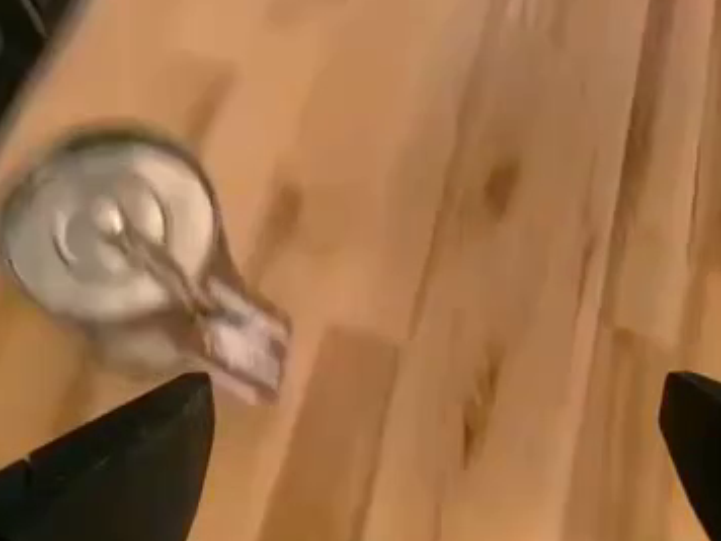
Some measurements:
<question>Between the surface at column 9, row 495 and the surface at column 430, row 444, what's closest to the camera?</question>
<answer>the surface at column 9, row 495</answer>
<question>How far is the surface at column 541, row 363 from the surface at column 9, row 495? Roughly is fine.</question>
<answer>29 centimeters</answer>
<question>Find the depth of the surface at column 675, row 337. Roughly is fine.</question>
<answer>34 centimeters</answer>
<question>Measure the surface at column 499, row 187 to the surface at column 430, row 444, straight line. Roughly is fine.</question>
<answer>14 centimeters</answer>
